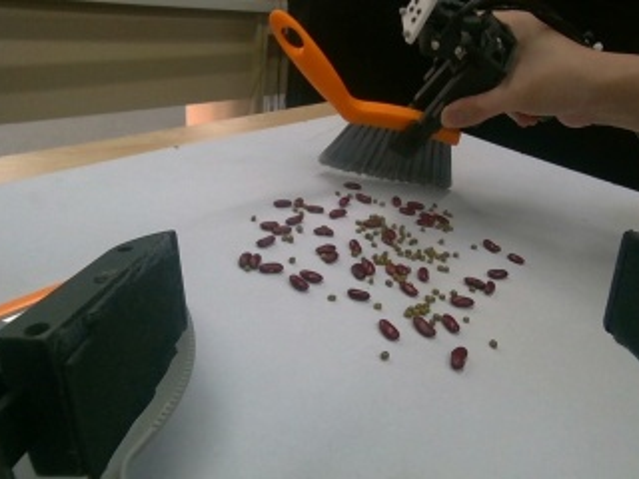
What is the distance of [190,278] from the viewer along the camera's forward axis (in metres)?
0.290

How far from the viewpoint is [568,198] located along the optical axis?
48.3 cm

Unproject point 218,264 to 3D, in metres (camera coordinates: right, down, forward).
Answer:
(-0.069, 0.017, 0.306)

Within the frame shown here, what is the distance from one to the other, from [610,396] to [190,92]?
175.7 centimetres

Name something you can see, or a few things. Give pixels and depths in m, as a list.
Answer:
- orange plastic brush (366, 110): 0.396 m

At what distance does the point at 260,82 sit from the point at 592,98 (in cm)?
174.7

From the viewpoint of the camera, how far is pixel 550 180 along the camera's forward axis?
0.528m

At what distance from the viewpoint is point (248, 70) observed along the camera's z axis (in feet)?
6.048

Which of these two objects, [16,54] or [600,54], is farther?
[16,54]

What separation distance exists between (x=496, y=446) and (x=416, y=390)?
0.046 m

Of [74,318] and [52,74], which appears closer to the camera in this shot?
[74,318]

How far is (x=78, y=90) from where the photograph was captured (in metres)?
1.460

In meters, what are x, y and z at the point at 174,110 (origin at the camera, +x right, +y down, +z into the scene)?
(-0.554, -0.497, 1.711)

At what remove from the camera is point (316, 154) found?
504 millimetres

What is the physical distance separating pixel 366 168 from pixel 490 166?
199 mm

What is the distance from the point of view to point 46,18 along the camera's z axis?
1320 mm

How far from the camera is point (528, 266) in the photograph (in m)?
0.347
